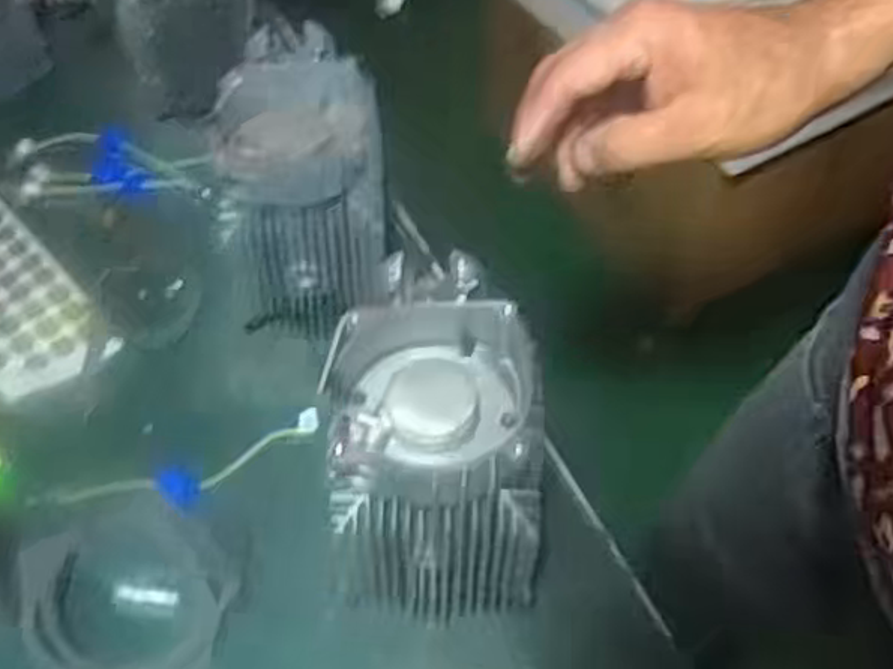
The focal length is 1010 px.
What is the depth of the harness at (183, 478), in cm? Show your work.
Opposite edges: (31, 504), (321, 415)
True size ≈ 22.0 cm
Size in pixels = √((321 − 31)² + (504 − 415)²) = 303 px
Distance from the camera = focal length × true size / size in pixels = 1010 × 22.0 / 303 = 73.3 cm
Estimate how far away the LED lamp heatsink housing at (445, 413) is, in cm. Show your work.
Opposite edges: (433, 263), (433, 617)
True size ≈ 22.2 cm
Size in pixels = 617 − 263 = 354 px
Distance from the camera = focal length × true size / size in pixels = 1010 × 22.2 / 354 = 63.3 cm
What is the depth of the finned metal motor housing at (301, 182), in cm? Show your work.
Opposite edges: (281, 19), (309, 339)
True size ≈ 25.4 cm
Size in pixels = √((309 − 281)² + (339 − 19)²) = 321 px
Distance from the camera = focal length × true size / size in pixels = 1010 × 25.4 / 321 = 79.9 cm
